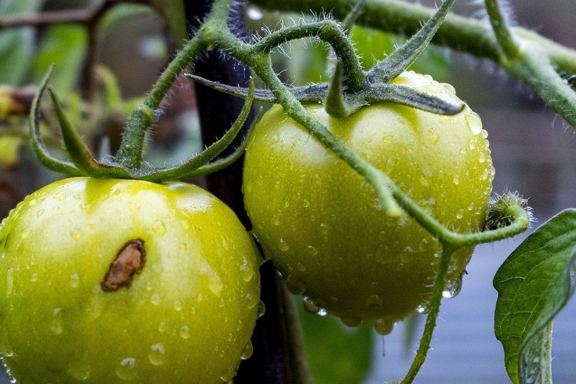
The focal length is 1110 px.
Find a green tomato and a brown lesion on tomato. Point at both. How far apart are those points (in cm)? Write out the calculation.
Green tomato: pixel (123, 303), depth ≈ 23.7 cm
Brown lesion on tomato: pixel (125, 266), depth ≈ 23.6 cm
Gap in the image plane ≈ 0.8 cm
Depth gap = 23.7 − 23.6 = 0.1 cm
Distance = √(gap in the image plane² + depth gap²) = √(0.8² + 0.1²) = 0.8 cm
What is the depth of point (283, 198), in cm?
24.4
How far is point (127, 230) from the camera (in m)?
0.24
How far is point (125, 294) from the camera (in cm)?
23.7
